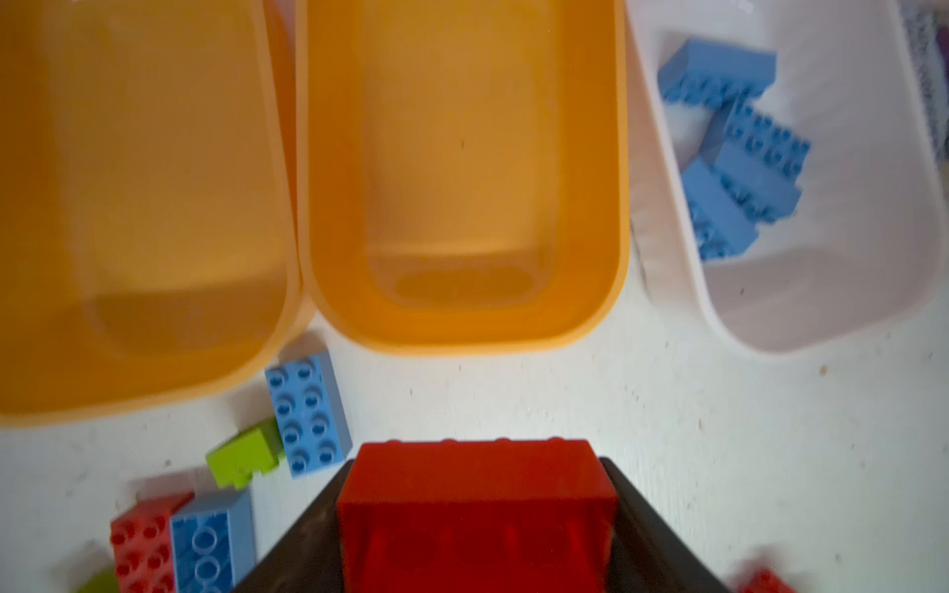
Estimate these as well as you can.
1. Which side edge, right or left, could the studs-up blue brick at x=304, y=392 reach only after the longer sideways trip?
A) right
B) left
A
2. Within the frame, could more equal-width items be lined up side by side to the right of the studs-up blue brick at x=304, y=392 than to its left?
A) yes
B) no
A
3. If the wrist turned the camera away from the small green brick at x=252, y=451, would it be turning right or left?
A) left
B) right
B
